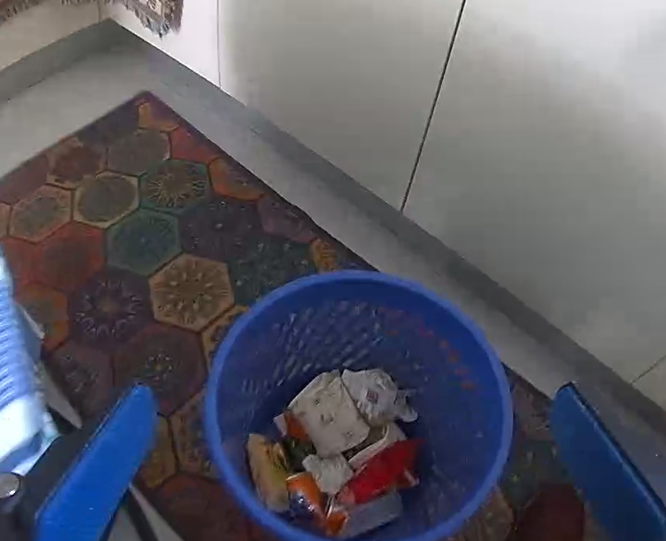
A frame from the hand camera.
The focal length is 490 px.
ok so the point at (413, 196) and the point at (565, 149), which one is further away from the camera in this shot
The point at (413, 196).
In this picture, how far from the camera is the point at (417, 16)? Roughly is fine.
Around 45 cm.
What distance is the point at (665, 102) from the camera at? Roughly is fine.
Around 32 cm.
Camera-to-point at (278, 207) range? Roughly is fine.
Around 76 cm.
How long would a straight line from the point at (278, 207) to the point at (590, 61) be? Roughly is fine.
Around 52 cm.
